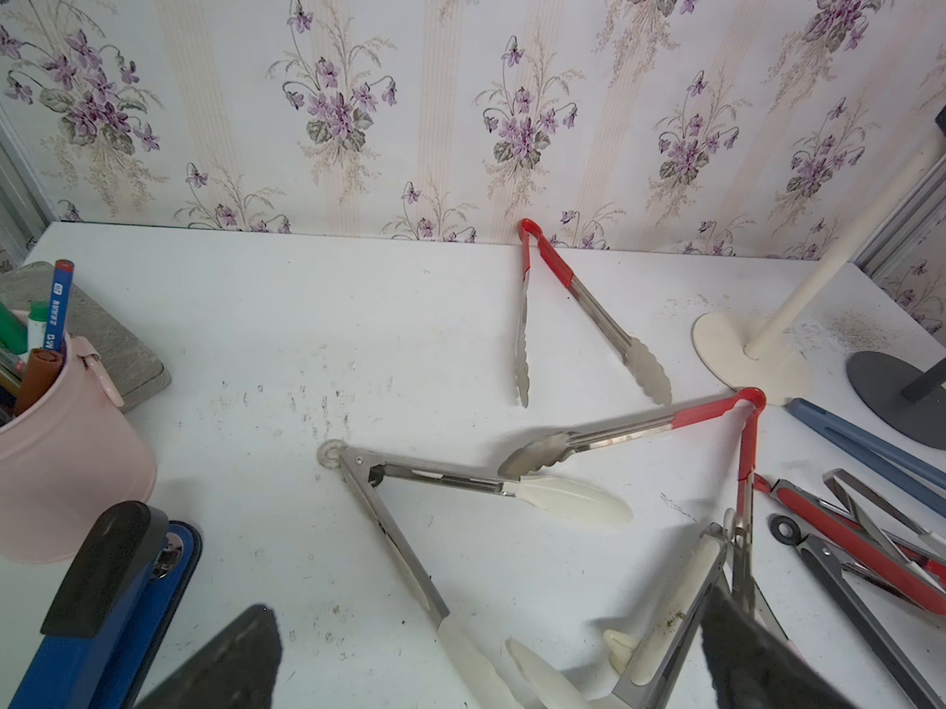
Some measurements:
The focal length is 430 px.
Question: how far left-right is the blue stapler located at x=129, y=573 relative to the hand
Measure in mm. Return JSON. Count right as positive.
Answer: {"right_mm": -189}

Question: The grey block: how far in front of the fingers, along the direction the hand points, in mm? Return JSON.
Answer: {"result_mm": 238}

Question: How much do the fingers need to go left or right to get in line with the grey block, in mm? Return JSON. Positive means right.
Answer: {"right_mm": -274}

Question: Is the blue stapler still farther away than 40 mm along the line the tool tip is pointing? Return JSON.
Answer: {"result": true}

